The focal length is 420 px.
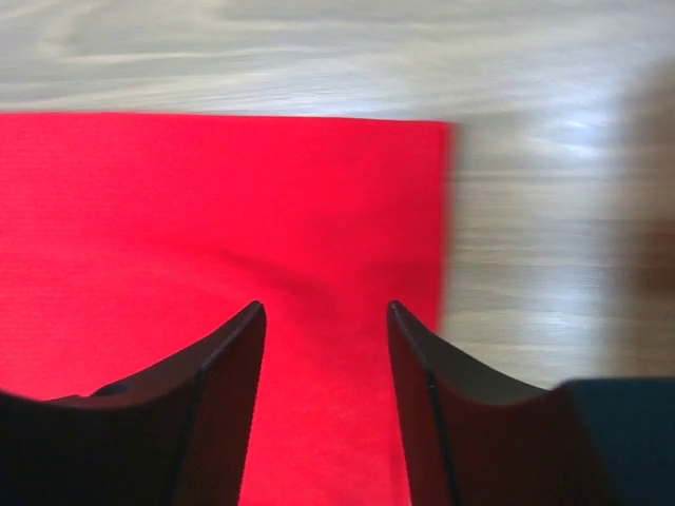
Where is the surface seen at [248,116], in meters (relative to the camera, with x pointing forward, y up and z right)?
(0.214, 0.072, -0.048)

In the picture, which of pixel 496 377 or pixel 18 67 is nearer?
pixel 496 377

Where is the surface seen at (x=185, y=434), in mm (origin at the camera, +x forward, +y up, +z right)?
(75, -33, -28)

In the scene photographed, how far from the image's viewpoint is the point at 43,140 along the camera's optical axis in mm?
265

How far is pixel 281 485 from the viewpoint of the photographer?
0.873 feet

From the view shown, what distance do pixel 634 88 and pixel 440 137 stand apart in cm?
7.5

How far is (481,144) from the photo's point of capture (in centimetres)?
18.0

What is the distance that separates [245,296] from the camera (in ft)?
0.784

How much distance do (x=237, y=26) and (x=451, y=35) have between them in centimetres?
10.6

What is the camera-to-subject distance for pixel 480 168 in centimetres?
18.3

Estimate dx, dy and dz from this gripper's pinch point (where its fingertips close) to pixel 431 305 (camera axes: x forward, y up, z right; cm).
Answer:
(5.5, -0.5, 5.1)

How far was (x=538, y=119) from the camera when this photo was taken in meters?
0.171

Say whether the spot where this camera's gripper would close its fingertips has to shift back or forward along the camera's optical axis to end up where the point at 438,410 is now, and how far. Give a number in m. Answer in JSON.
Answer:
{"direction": "back", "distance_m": 0.076}

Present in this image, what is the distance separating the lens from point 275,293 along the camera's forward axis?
232 millimetres

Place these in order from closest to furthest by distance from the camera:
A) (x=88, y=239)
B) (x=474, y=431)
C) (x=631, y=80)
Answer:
(x=474, y=431)
(x=631, y=80)
(x=88, y=239)

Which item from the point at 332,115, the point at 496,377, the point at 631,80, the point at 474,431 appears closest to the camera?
the point at 474,431

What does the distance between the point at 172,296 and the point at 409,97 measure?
0.181m

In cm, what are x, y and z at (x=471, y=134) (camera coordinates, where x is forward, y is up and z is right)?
(18.1, 5.3, 5.8)

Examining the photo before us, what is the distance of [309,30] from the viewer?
19.4 cm

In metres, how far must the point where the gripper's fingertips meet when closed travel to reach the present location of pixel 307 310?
0.080

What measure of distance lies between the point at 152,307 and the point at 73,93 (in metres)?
0.141

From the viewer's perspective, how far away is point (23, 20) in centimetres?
25.1

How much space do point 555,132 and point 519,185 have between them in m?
0.025

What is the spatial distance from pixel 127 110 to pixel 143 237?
75 mm

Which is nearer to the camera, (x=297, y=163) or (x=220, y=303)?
(x=297, y=163)

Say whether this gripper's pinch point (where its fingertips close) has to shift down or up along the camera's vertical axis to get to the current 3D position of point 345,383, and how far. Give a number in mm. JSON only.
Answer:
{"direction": "down", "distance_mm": 52}

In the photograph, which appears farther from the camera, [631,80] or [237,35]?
[237,35]
